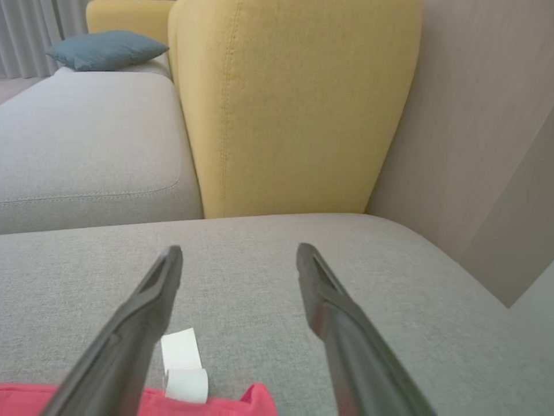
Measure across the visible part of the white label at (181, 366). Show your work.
Real size ~ 2.5 cm
Opposite edges: (164, 368), (201, 364)
Apparent size = sqrt((201 - 164)**2 + (368 - 364)**2) = 37 px
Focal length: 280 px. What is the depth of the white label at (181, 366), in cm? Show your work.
Distance from the camera = focal length * real size / apparent size = 280 * 2.5 / 37 = 18.9 cm
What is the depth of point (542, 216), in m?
0.38
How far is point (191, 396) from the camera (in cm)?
17.3
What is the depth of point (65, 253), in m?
0.29
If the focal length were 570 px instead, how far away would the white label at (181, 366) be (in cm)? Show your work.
Distance from the camera = focal length * real size / apparent size = 570 * 2.5 / 37 = 38.5 cm
